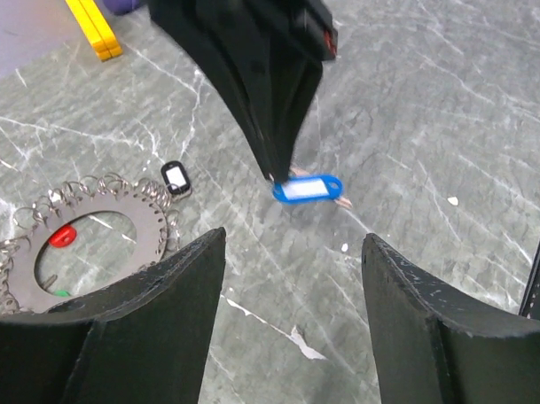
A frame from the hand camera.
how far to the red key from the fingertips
About 29.3 cm from the red key.
